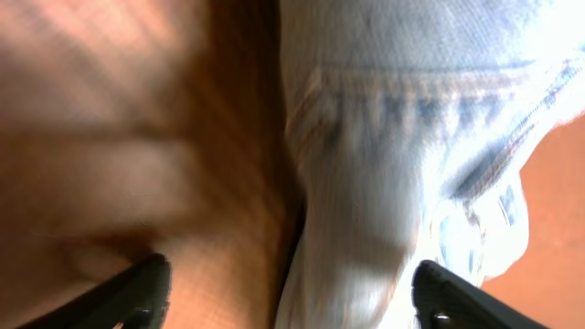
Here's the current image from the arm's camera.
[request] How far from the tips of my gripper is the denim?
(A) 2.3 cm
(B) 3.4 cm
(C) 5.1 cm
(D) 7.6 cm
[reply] (D)
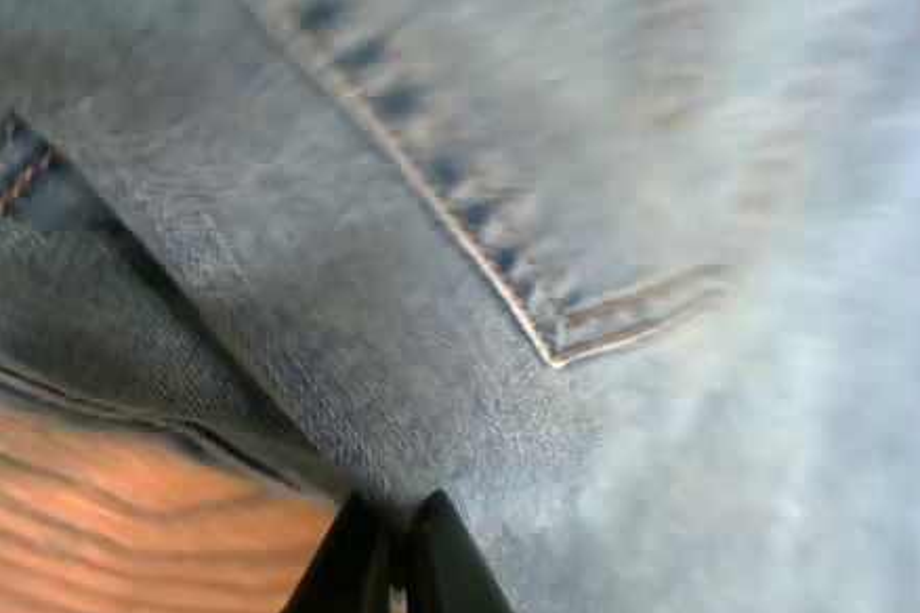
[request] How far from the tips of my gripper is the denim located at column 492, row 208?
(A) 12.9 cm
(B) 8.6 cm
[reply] (B)
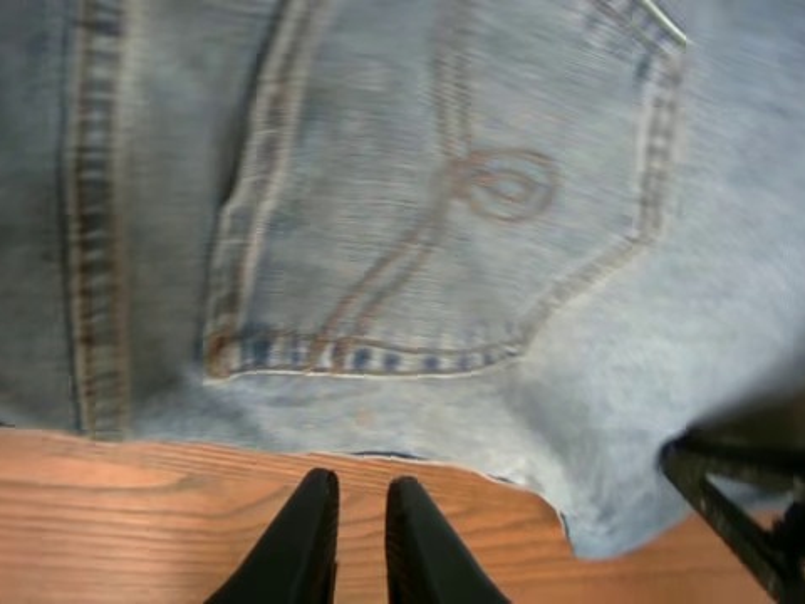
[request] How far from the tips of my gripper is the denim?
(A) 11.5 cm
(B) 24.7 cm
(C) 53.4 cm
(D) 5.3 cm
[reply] (A)
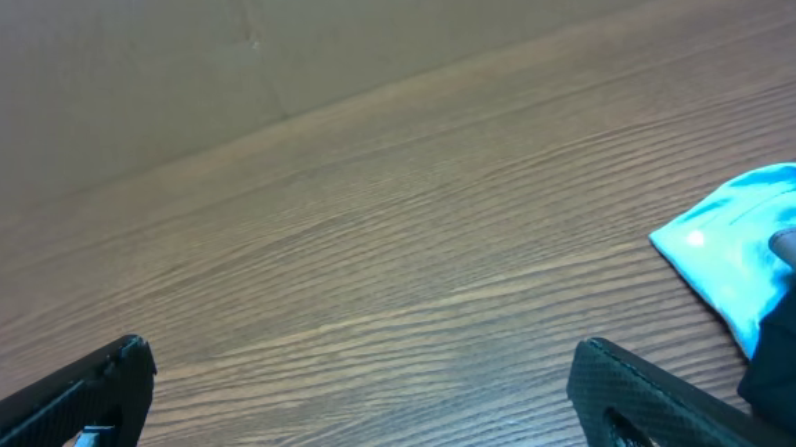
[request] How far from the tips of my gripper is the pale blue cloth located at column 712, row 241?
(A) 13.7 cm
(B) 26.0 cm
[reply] (B)
